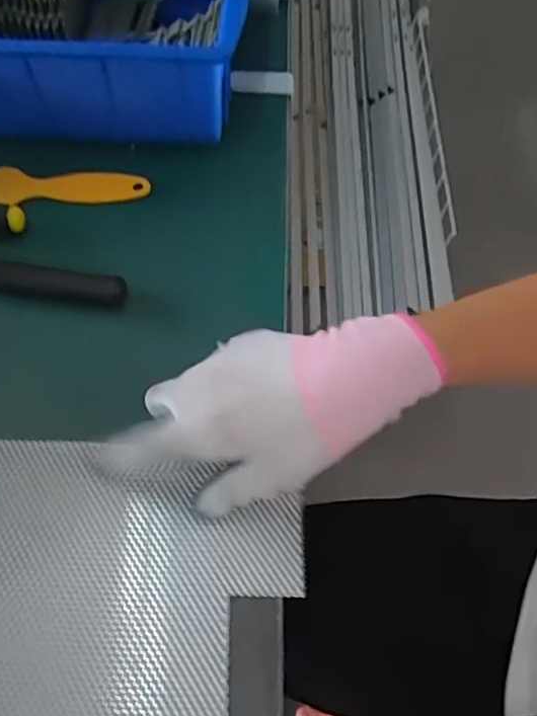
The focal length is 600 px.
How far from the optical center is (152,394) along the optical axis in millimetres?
337

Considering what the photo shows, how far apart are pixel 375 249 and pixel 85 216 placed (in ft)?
1.214

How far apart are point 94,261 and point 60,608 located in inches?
8.99

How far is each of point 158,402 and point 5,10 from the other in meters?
0.377

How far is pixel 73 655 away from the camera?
0.311 meters

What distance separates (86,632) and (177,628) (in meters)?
0.050

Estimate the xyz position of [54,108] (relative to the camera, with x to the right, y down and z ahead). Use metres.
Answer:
(-0.164, -0.188, 0.455)

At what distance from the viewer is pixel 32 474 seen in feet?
1.143

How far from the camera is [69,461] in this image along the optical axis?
34.9cm

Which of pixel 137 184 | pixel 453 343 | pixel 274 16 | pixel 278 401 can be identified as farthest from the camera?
pixel 274 16

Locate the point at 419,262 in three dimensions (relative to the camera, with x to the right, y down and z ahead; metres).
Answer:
(0.172, -0.108, 0.709)

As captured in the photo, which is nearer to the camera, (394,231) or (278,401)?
(278,401)

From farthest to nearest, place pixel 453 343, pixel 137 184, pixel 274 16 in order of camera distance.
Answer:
pixel 274 16 → pixel 137 184 → pixel 453 343

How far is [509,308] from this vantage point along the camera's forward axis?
349mm

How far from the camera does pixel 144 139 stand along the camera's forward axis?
47.6 cm

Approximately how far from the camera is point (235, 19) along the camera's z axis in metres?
0.443

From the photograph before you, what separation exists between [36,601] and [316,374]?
0.663 ft

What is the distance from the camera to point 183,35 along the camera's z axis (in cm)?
50.7

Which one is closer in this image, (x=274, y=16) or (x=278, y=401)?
(x=278, y=401)

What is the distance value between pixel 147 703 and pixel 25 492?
137 millimetres

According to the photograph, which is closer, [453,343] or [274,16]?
[453,343]

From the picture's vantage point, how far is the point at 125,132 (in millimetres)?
471

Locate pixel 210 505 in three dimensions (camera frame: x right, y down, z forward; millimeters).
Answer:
(-33, 82, 324)
